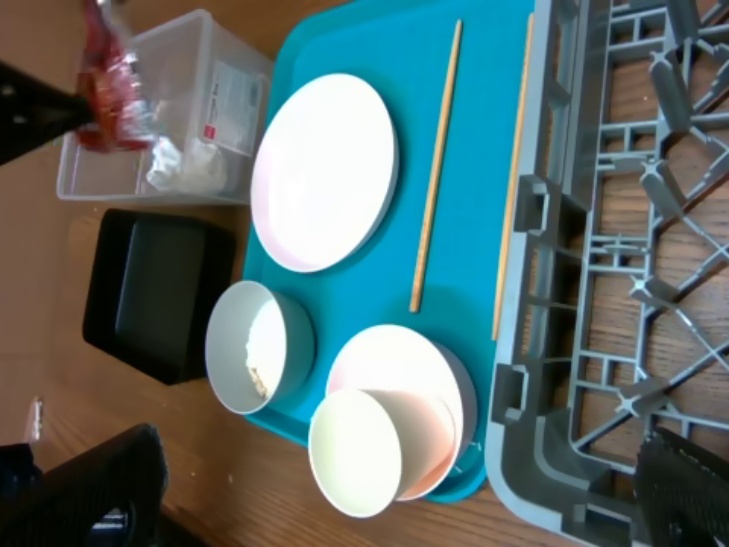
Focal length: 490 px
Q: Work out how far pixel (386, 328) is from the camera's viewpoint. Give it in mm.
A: 359 millimeters
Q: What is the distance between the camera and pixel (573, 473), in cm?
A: 25 centimeters
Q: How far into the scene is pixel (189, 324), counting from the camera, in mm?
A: 535 millimeters
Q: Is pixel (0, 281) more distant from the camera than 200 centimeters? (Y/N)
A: N
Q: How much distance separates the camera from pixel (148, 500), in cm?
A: 9 centimeters
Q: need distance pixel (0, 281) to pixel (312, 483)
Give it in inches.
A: 28 inches
